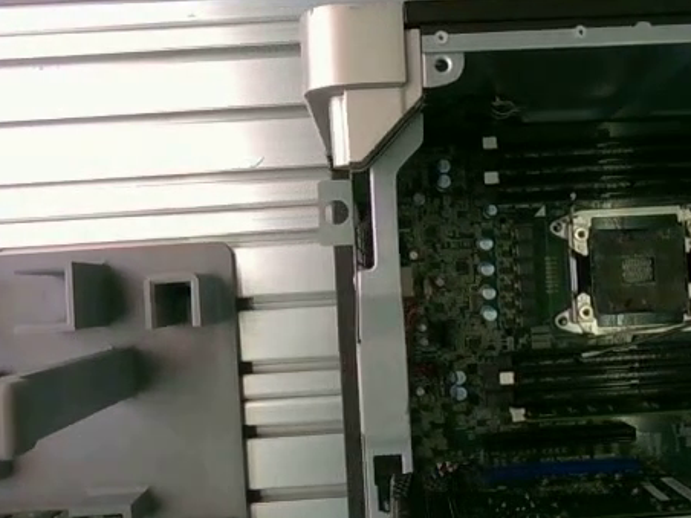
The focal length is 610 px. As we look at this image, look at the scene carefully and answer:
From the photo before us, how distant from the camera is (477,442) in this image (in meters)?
0.353

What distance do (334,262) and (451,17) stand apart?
19.6 cm

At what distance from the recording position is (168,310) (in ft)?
1.169

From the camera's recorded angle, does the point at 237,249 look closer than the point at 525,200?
No

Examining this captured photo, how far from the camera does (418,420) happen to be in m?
0.356

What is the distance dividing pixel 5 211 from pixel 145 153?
9.6 cm

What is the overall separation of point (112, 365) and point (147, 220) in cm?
9.3

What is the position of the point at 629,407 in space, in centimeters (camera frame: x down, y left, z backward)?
(8.8, -16.8, -34.6)

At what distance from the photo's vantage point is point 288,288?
0.382m

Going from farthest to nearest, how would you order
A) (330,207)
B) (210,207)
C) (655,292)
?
(210,207) > (655,292) > (330,207)

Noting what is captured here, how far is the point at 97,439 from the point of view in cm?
37.9

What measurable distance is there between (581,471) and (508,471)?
41 millimetres

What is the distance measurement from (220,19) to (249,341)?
0.672ft

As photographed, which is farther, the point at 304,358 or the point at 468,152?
the point at 304,358

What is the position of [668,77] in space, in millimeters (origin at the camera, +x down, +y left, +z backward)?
(-84, -149, -269)

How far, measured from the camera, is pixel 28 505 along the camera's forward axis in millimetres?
379

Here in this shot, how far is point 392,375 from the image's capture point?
20.8 cm

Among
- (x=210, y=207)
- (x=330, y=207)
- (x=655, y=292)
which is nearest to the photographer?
(x=330, y=207)

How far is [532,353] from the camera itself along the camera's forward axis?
1.145 feet

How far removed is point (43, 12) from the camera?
395 millimetres

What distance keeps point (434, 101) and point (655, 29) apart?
4.67 inches

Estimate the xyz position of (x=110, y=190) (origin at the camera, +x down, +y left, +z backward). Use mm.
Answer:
(-43, 147, -390)
